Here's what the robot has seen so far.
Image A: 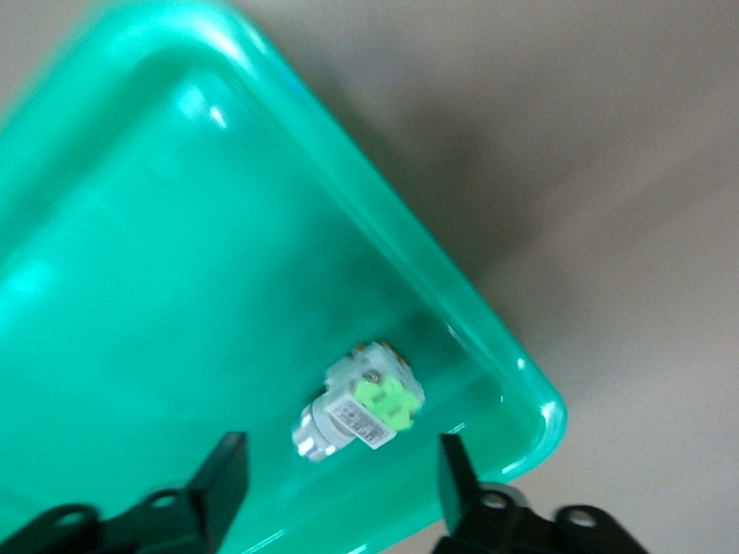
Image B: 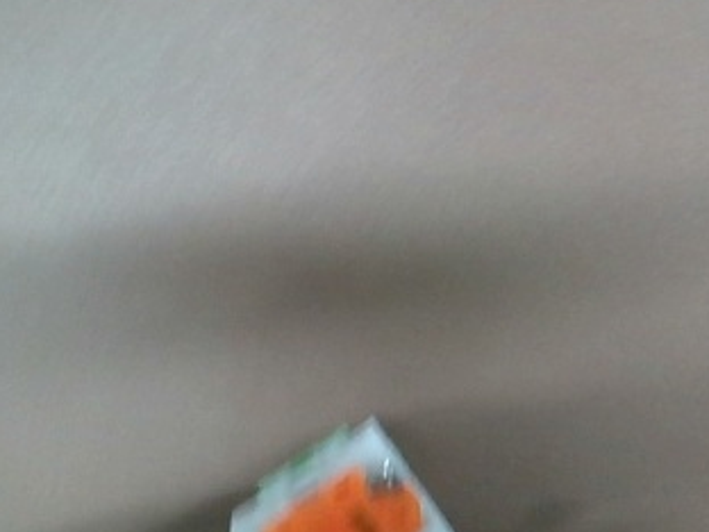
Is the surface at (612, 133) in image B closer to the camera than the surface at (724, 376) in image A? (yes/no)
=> yes
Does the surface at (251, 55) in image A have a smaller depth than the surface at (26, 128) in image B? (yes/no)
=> yes
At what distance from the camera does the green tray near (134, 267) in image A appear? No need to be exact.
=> roughly 207 mm
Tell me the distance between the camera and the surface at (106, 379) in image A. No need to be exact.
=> roughly 238 mm
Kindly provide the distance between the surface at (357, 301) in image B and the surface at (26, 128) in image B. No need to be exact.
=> roughly 79 mm
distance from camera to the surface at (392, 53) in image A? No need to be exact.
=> roughly 172 mm
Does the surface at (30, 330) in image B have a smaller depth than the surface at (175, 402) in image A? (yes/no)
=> yes
